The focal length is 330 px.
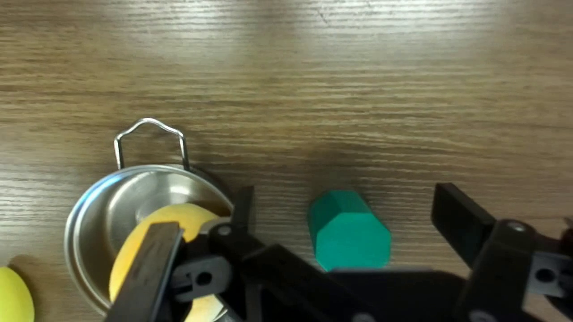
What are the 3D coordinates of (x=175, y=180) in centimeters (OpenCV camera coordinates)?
(-6.9, 1.2, 20.2)

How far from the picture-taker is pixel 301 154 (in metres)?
0.21

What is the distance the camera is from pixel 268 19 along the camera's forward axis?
18.8 centimetres

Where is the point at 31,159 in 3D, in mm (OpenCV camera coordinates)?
(-161, -2, 206)

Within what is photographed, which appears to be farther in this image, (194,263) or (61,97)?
(61,97)

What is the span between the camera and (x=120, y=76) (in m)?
0.20

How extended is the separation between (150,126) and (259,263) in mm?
144

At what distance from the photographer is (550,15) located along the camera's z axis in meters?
0.19

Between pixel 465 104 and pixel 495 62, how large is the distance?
2.8 centimetres

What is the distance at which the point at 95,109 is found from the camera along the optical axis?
0.656ft

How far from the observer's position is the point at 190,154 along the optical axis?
20.5cm

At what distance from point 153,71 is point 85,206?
0.09 m

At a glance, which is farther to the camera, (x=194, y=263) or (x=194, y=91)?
(x=194, y=91)

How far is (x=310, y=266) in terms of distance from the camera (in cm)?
9.0

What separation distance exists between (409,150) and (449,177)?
0.103 feet

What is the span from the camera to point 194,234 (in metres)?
0.15

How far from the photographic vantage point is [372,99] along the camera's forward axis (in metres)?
0.20

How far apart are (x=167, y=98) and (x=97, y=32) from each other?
53 mm

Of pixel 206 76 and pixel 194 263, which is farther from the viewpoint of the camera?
pixel 206 76

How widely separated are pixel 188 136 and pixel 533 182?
0.22 metres

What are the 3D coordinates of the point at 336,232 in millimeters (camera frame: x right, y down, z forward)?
(24, 35, 164)
